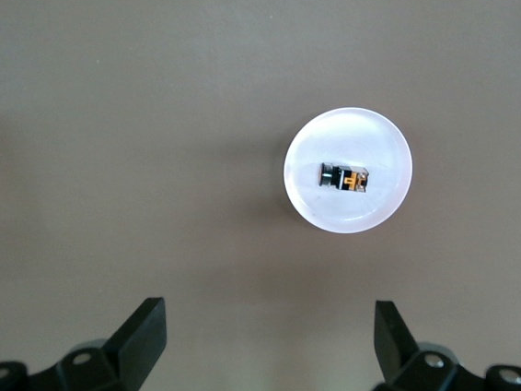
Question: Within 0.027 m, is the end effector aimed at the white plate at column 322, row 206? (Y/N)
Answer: N

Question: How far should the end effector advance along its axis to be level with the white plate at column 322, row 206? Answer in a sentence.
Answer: Ignoring sideways offset, the white plate at column 322, row 206 is ahead of the fingertips along the tool axis by 0.373 m.

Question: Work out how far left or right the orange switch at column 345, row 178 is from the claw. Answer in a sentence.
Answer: The lateral shift required before the jaws line up with the orange switch at column 345, row 178 is 0.081 m right.

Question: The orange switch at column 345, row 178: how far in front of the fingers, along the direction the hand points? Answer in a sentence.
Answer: Along where the gripper points, the separation between its tips and the orange switch at column 345, row 178 is 0.336 m.

